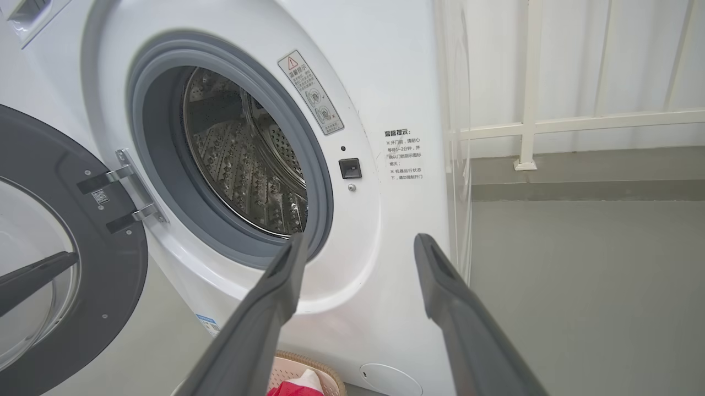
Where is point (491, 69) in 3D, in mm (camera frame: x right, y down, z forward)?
(440, -406, 836)

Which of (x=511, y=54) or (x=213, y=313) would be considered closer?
(x=213, y=313)

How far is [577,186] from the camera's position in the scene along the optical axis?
82.7cm

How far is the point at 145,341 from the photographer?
2.307 ft

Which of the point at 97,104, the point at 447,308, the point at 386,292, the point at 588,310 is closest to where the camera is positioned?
the point at 447,308

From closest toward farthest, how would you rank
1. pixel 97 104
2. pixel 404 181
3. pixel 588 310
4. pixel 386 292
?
pixel 404 181 → pixel 386 292 → pixel 97 104 → pixel 588 310

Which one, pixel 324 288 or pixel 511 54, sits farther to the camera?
pixel 511 54

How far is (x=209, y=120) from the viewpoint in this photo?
56.2 cm

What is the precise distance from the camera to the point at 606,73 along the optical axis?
731mm

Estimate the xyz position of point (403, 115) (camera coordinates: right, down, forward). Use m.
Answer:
(0.041, -0.066, 0.214)

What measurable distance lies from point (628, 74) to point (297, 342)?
1.099 metres

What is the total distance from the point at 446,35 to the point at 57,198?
537mm

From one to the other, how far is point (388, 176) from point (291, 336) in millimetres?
378

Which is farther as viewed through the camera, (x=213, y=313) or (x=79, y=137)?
(x=213, y=313)

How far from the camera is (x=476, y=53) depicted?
0.826 meters

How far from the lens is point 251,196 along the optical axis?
623mm

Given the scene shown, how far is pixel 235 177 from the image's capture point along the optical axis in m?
0.617

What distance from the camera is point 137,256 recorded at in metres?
0.448

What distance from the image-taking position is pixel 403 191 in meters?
0.248

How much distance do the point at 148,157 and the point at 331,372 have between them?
0.434 metres

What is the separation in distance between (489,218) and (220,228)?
2.605 ft

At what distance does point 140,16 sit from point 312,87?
8.59 inches

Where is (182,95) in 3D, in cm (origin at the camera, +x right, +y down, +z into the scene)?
(-26.3, -15.9, 40.8)
